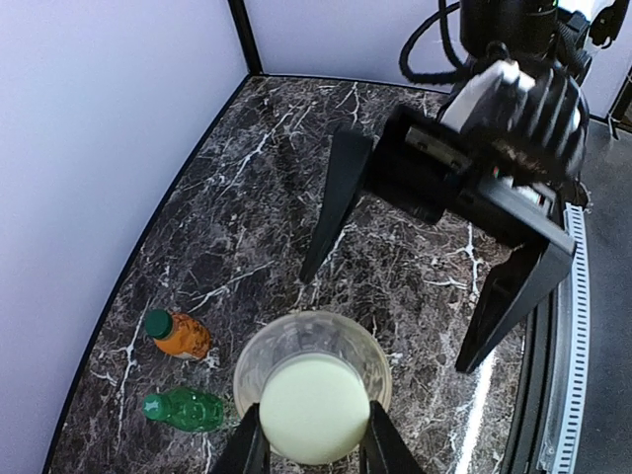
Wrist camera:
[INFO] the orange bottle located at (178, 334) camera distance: 42 cm.
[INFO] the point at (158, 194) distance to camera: 68 cm.
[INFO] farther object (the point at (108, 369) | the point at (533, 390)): The point at (108, 369).
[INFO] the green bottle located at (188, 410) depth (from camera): 35 cm.
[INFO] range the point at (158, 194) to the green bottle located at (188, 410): 48 cm.
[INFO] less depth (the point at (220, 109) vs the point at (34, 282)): The point at (34, 282).
